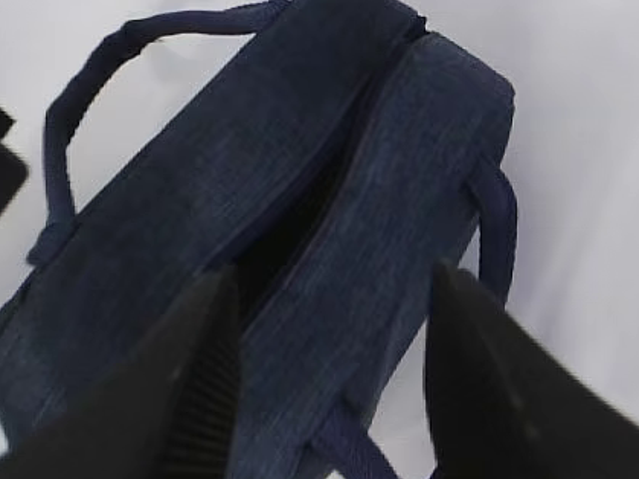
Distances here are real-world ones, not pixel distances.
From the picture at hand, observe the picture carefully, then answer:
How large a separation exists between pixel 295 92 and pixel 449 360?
0.615 feet

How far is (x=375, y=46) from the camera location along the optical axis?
285 millimetres

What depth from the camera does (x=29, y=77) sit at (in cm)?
47.1

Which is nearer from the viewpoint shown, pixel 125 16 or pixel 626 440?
pixel 626 440

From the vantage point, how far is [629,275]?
480 millimetres

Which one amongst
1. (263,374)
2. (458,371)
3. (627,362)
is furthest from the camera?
(627,362)

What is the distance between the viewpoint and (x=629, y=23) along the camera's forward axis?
517mm

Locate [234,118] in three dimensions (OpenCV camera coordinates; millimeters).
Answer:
(-32, -45, 276)

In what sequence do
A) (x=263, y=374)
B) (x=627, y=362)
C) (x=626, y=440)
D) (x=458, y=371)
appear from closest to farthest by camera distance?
1. (x=626, y=440)
2. (x=458, y=371)
3. (x=263, y=374)
4. (x=627, y=362)

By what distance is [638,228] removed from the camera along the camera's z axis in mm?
487

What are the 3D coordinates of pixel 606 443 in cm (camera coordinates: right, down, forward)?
(2.8, 1.9, 7.4)

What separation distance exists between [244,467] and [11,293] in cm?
24.7

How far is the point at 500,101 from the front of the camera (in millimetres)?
294

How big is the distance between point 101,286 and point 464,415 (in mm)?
186

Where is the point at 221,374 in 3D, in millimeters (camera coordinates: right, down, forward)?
(-13, 18, 106)

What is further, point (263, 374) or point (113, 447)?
point (263, 374)

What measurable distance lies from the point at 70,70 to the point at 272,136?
25.5 cm

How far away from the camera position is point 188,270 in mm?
261

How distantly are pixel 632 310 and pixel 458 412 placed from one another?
41.3 cm

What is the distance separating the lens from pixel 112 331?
0.846 feet

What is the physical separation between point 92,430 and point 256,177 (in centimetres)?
19.5

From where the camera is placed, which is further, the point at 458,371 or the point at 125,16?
the point at 125,16

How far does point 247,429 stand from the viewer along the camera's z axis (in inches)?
9.88
